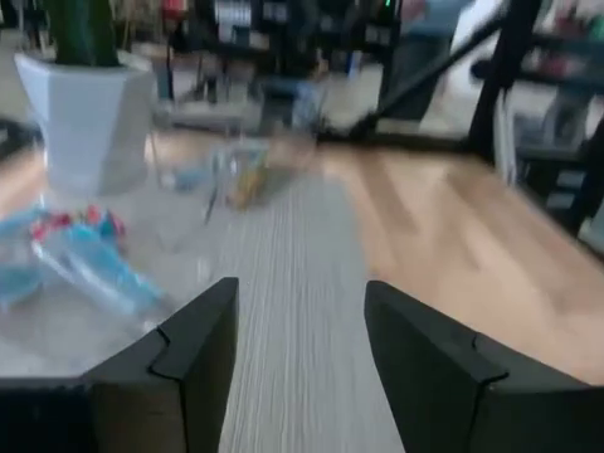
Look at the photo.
Q: Compare the depth of point [126, 229] and point [335, 164]; which is closer to the camera?
A: The nearer one is point [126, 229].
Q: How distant is point [427, 350] from point [337, 327]?
A: 25.2 centimetres
Q: What's the z-distance of point [227, 23] from the camera?
A: Around 60.4 centimetres.
